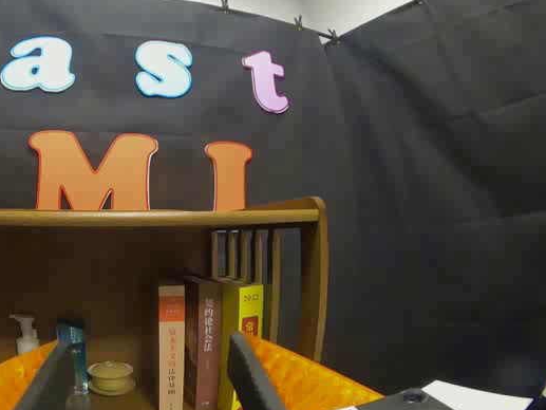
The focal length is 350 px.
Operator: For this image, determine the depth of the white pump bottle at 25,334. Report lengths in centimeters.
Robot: Its depth is about 47.4 cm.
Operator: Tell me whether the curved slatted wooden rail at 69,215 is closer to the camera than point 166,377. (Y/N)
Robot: Y
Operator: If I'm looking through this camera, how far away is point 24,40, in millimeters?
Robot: Approximately 785 mm.
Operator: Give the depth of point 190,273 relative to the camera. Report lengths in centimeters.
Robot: The camera is 65.2 cm from point 190,273.
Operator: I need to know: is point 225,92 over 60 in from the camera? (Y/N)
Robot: N
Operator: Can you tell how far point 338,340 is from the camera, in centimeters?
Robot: Maybe 125.5 cm.
